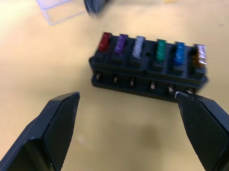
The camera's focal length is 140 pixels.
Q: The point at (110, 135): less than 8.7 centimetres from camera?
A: No.
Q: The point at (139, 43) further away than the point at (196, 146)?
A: Yes.
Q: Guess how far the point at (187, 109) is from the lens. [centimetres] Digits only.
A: 8.4
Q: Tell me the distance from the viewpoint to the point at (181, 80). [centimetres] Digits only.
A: 11.0
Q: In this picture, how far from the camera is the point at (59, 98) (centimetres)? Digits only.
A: 8.0
